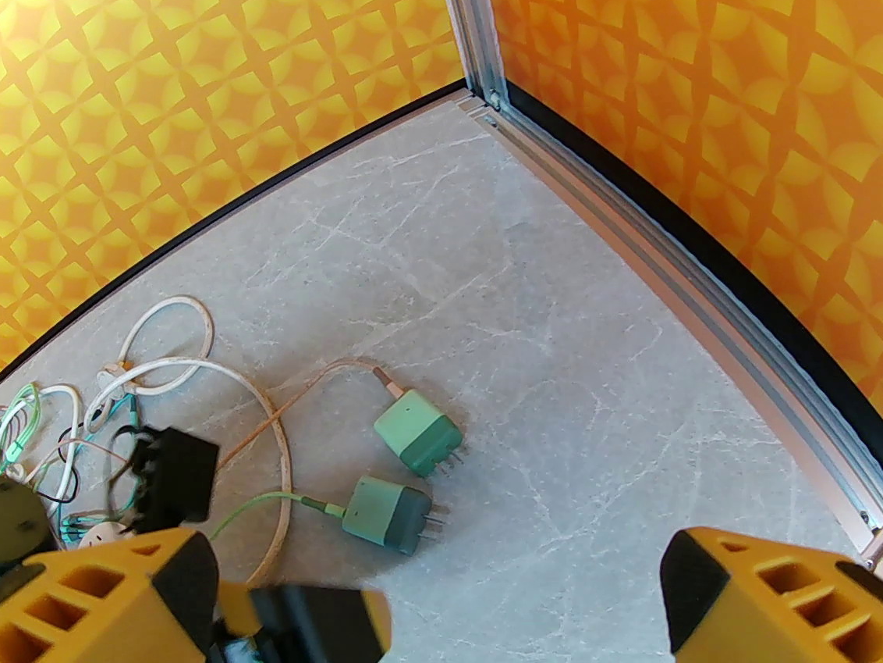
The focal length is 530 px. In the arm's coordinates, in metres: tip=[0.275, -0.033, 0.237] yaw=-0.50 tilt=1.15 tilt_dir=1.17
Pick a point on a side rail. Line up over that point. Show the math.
Side rail: at (701, 300)
Spot straight below the gripper: (515, 606)
Error right in the picture ≈ 0.167 m
Error up in the picture ≈ 0.207 m
Picture right, in the arm's axes = (cos(yaw), sin(yaw)) = (cos(-0.50), sin(-0.50)) = (0.878, -0.479)
Picture up, in the arm's axes = (-sin(yaw), cos(yaw)) = (0.479, 0.878)
Move = error right · picture right + error up · picture up = 0.167 · (0.878, -0.479) + 0.207 · (0.479, 0.878) = (0.246, 0.102) m
Target = tip + move = (0.275, -0.033) + (0.246, 0.102) = (0.521, 0.069) m
Length of the move = √(0.246² + 0.102²) = 0.266 m
Lined up before the move (within 0.02 m)? 0.266 ≥ 0.02, so no
